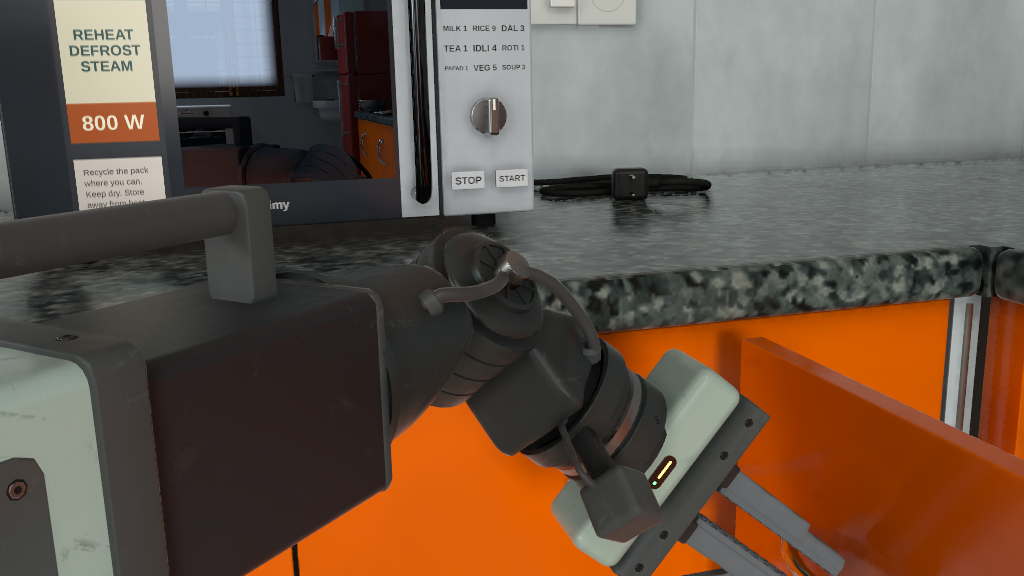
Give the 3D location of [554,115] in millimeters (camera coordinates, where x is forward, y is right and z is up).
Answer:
(1229, 57, 232)

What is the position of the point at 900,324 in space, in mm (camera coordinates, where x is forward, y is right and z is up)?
(725, 308, -29)

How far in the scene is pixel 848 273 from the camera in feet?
2.222

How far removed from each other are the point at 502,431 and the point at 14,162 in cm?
49.7

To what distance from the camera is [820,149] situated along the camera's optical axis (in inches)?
53.20

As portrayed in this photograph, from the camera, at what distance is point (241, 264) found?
0.305 meters

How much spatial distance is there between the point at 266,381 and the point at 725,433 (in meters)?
0.263

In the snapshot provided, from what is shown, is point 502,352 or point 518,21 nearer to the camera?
point 502,352

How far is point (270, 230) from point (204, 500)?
94 millimetres

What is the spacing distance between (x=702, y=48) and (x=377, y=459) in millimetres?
1066

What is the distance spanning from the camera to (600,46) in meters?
1.227

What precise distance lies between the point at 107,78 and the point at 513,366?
474 millimetres

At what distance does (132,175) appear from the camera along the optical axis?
0.733 metres

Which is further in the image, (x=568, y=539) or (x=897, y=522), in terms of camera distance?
(x=568, y=539)

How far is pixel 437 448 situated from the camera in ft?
2.092

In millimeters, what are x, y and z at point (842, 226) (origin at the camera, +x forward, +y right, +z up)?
(823, 297, 55)

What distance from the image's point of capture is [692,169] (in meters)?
1.301

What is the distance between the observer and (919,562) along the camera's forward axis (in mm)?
476

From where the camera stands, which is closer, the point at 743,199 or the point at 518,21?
the point at 518,21

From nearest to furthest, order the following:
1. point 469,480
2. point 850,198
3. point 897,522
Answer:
point 897,522 < point 469,480 < point 850,198

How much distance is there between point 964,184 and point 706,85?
360 millimetres

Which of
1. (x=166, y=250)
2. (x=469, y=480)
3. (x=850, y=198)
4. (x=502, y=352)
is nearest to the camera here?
(x=502, y=352)

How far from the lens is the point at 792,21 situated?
4.256 ft
